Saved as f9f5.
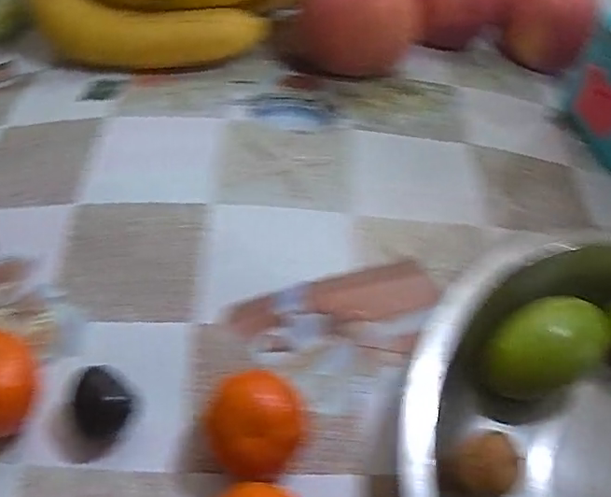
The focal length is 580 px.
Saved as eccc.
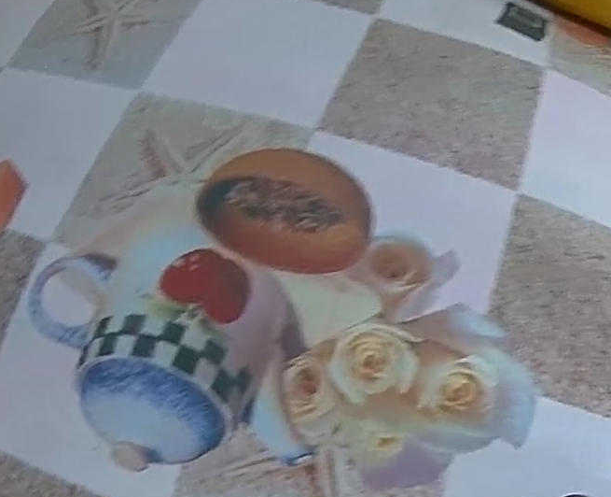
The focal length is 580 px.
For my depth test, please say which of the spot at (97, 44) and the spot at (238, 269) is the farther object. The spot at (97, 44)
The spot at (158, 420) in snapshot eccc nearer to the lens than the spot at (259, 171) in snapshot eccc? Yes
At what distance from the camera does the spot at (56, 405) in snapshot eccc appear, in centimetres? 14.3 cm
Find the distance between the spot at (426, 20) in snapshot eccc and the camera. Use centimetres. 20.8 cm
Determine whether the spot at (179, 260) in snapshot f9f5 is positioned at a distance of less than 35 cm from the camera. Yes
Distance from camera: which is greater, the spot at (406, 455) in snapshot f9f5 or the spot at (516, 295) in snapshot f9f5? The spot at (516, 295) in snapshot f9f5
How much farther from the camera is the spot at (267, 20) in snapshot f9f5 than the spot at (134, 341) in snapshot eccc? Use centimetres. 23.0 cm
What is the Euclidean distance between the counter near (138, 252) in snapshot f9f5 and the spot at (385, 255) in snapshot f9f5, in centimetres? 10.9 cm
